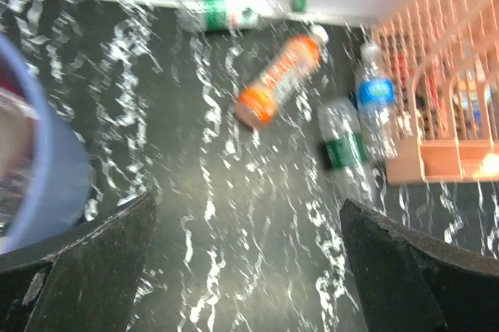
**Question:** If the gripper had to move its fingertip point to the plastic bottle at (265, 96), what x, y, z displacement in cm along the camera axes (x right, y down, z forward) would that be?
**Answer:** 2.6, -12.1, 34.5

**Question:** The green label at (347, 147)'s position minus the fingertip position, in camera axes x right, y down, z forward, units of cm: what is it?
**Answer:** 16.4, -4.2, 37.8

